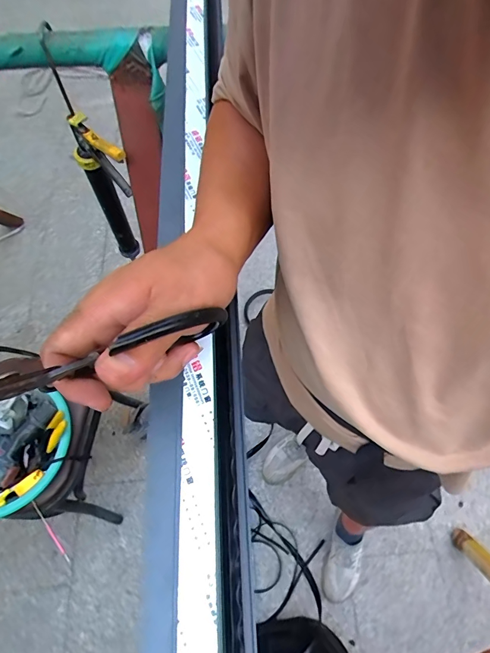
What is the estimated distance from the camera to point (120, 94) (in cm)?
74.4

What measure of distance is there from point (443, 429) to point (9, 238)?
8.234 feet

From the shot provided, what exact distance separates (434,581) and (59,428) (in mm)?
1238

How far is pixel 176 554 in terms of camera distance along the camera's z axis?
0.26 metres

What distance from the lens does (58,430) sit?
2.970 feet

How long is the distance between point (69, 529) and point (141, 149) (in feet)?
4.19

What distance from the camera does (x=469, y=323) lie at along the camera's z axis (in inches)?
9.50

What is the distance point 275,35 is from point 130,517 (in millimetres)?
1482

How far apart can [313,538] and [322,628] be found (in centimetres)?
24.7

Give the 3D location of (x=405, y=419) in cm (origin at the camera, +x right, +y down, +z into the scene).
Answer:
(14.1, 8.2, 33.9)

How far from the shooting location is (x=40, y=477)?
87.4cm

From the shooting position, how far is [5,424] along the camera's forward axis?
89.3 cm

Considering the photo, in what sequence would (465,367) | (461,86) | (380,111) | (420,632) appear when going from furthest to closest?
(420,632)
(465,367)
(380,111)
(461,86)

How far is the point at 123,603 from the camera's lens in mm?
1237

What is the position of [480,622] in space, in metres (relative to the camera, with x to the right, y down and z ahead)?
(0.719, 0.904, 1.181)

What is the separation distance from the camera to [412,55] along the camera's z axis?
18.7cm

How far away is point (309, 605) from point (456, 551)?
520 mm

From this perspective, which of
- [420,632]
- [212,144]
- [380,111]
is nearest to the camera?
[380,111]

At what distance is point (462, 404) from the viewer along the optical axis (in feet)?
0.96

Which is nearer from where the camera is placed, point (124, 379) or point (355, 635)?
point (124, 379)

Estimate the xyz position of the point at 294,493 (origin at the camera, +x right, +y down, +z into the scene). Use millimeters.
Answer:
(176, 594, 1370)

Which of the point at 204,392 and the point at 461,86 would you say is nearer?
the point at 461,86

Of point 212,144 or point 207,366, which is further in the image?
point 212,144
